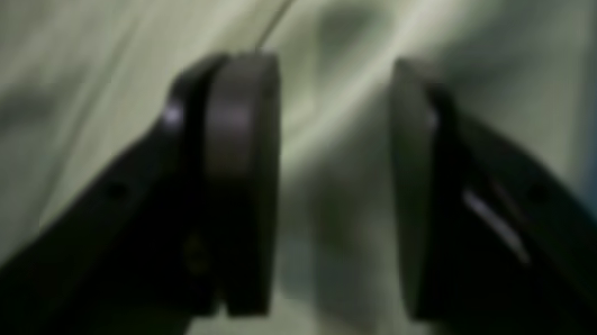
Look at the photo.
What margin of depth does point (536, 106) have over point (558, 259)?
1.8 in

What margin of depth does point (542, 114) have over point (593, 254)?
1.8 in

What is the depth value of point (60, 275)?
2.7 in

